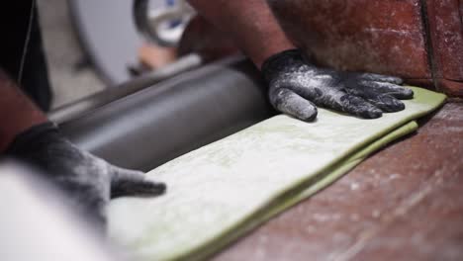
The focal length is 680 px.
which of the black glove near (79, 170) and the metal roller near (173, 116) does the camera see from farther away
the metal roller
distance camera the surface at (162, 130)
983 millimetres
Relative to the camera, is the surface at (376, 56) nearer than the surface at (46, 152)?
nope
